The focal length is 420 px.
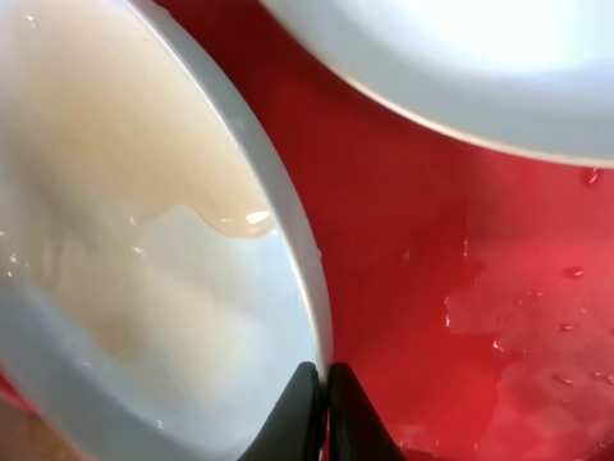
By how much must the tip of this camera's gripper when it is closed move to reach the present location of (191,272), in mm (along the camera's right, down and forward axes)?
(-39, -22, 33)

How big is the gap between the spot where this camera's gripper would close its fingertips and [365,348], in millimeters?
53

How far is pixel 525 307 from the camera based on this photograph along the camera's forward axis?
120 mm

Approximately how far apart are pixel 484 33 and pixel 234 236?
0.08m

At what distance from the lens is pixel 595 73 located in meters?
0.09

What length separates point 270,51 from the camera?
12.0cm

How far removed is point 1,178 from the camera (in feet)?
0.45

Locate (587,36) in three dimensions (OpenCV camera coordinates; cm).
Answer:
(6.4, -4.4, 9.2)

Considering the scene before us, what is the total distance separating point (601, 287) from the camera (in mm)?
110

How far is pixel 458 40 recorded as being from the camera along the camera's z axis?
10.1cm

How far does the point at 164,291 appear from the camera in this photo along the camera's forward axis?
13.3cm

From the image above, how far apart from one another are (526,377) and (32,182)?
170mm

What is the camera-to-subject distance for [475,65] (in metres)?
0.10

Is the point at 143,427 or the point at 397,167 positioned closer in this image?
the point at 397,167

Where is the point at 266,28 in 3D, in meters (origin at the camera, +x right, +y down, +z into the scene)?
(-0.011, -0.057, 0.118)

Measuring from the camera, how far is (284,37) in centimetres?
11.7

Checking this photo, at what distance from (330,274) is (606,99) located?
8.9cm

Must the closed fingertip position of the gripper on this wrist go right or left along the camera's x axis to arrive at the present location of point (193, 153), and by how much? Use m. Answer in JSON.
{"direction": "left", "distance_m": 0.034}

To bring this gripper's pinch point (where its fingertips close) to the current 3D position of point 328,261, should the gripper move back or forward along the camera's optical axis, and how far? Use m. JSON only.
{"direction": "forward", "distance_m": 0.042}

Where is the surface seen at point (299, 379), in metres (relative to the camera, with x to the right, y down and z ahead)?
(-0.001, 0.029, 0.082)

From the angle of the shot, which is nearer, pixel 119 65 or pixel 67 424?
pixel 119 65

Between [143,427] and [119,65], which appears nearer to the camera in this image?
[119,65]

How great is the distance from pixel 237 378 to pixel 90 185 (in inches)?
2.97

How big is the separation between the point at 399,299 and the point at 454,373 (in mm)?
32
